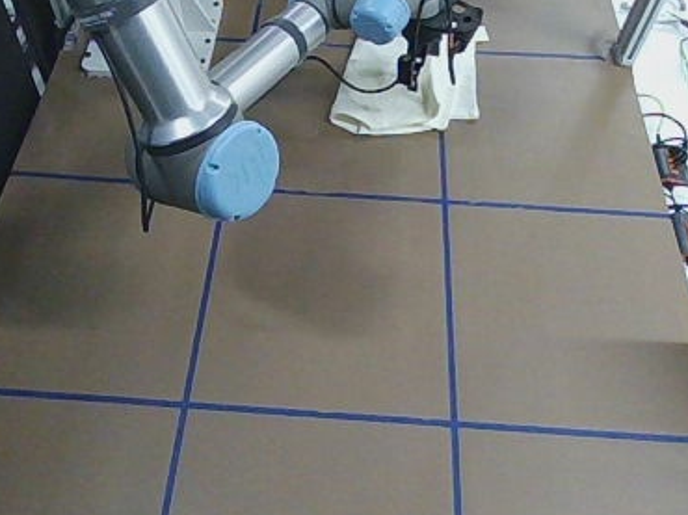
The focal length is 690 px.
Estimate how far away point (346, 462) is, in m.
0.975
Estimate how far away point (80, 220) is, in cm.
120.6
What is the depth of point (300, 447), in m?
0.984
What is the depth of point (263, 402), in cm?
102.1
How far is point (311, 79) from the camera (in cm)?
140.6
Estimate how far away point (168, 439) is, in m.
0.990
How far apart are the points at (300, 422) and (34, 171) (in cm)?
67.8
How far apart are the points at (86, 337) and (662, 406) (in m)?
0.885
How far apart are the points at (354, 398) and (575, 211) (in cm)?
53.3
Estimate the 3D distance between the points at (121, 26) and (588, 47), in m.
1.119
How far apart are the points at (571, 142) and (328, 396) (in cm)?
68.7
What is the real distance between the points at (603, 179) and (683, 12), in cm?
68.8
